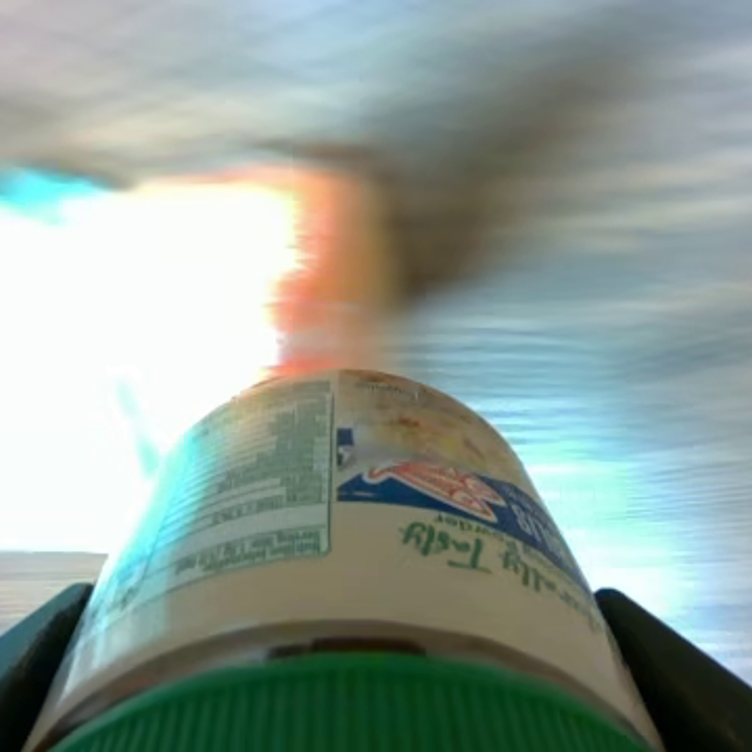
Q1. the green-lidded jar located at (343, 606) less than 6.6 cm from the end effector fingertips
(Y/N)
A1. Y

